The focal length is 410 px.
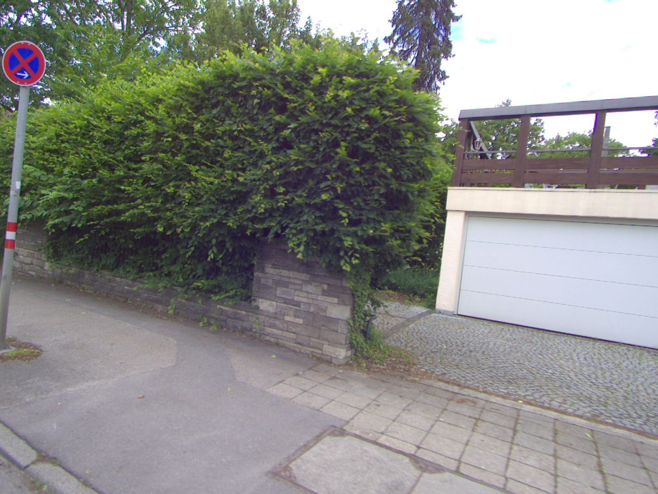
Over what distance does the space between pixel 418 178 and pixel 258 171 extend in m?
2.04

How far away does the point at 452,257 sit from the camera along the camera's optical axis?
34.0ft

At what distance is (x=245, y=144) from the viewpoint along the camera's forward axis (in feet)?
16.0

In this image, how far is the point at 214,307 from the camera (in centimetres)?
588

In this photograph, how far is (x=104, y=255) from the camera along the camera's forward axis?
306 inches

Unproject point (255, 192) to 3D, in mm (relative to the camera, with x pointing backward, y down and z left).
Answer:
(-4994, -653, 909)

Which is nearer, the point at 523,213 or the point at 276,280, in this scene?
the point at 276,280

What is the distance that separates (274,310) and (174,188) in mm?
2165

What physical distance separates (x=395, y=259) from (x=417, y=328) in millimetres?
3289

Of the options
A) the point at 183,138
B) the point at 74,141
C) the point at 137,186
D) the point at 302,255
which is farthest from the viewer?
the point at 74,141

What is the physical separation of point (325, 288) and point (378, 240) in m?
1.04

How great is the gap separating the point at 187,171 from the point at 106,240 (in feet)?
11.1

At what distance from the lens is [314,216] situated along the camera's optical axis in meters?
4.58

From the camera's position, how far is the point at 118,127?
6083 mm

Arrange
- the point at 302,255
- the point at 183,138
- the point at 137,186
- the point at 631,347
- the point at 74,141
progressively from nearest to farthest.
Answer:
1. the point at 302,255
2. the point at 183,138
3. the point at 137,186
4. the point at 74,141
5. the point at 631,347

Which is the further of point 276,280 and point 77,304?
point 77,304

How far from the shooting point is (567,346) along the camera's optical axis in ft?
25.8

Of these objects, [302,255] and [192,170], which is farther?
[192,170]

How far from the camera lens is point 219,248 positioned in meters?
6.17

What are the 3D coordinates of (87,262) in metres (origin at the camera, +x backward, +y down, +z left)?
(-7.70, 0.29, 4.72)

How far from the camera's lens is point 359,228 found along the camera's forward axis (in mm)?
4748

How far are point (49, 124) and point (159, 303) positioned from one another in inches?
145

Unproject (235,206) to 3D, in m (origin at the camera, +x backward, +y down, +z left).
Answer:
(-6.17, -0.60, 1.44)
